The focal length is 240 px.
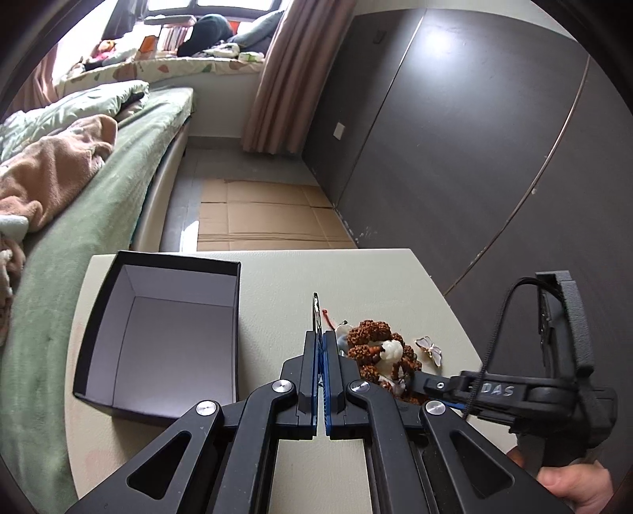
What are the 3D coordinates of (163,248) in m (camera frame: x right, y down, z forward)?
(-0.559, -0.094, 0.752)

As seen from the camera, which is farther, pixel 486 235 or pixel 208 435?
pixel 486 235

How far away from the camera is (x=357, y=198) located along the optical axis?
107.1cm

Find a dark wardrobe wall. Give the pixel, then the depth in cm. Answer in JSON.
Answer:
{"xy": [455, 139], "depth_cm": 57.3}

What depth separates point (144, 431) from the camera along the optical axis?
0.368 feet

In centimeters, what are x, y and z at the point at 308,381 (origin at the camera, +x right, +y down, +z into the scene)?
(-0.4, 4.0, 8.5)

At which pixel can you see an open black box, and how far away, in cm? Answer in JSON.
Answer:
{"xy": [166, 336], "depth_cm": 16.7}

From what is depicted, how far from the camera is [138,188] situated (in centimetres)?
36.7

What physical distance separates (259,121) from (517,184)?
4.475ft

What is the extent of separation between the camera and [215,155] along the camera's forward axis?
131.7 cm

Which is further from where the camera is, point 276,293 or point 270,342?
point 276,293

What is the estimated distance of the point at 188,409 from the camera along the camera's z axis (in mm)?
136

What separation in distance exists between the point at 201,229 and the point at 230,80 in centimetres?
101.8

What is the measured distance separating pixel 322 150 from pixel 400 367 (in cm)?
141.8

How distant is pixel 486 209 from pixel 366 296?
20.18 inches

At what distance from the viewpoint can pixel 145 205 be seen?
19.31 inches

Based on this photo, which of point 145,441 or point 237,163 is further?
point 237,163

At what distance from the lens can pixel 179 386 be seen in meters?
0.145

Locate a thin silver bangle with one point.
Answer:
(315, 312)

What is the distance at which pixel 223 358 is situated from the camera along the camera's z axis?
174 millimetres
